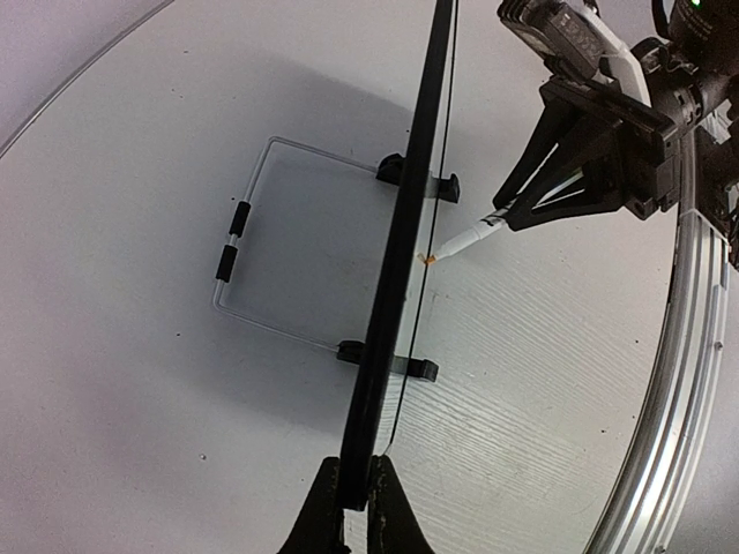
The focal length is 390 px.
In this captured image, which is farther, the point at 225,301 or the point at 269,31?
the point at 269,31

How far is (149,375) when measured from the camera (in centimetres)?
25.9

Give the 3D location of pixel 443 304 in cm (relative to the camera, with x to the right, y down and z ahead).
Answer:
(6.8, 2.7, 31.0)

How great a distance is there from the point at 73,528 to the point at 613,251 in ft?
1.851

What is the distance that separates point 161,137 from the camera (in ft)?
1.060

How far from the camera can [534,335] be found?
1.024 feet

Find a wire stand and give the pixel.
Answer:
(238,242)

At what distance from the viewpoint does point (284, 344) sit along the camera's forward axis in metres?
0.283

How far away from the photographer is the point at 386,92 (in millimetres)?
373

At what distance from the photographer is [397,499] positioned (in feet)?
0.234

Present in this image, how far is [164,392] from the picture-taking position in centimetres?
25.7

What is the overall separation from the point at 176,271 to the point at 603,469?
0.410 m

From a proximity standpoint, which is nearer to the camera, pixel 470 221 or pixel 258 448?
pixel 258 448

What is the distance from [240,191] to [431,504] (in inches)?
11.59

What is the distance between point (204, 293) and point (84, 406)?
0.137 meters

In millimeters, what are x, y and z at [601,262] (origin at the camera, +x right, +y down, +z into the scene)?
(245, -7, 348)

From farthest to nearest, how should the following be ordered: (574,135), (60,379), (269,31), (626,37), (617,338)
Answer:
1. (626,37)
2. (269,31)
3. (617,338)
4. (60,379)
5. (574,135)

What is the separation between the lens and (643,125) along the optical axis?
6.42 inches
